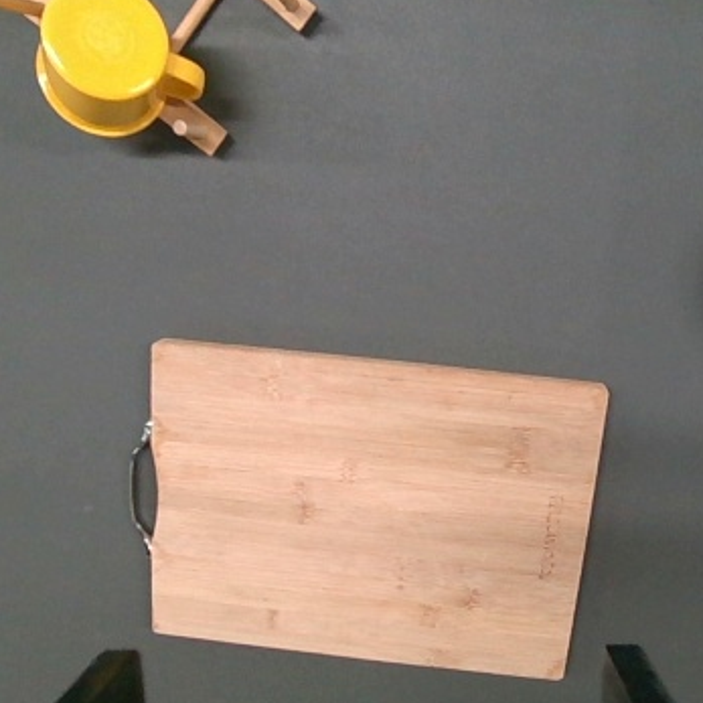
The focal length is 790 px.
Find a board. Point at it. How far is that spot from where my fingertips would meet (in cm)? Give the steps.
Where the fingertips would meet: at (376, 698), depth: about 16.4 cm
Board: at (367, 509), depth: about 58.6 cm
Ahead = object depth - fingertip depth = 58.6 - 16.4 = 42.2 cm
Right of the fingertips: about -3.3 cm
Down from the fingertips: about 1.8 cm
Distance = sqrt(ahead^2 + right^2 + down^2) = sqrt(42.2^2 + (-3.3)^2 + 1.8^2) = 42.4 cm
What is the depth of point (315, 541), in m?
0.596
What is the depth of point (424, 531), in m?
0.588
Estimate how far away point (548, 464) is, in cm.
56.9
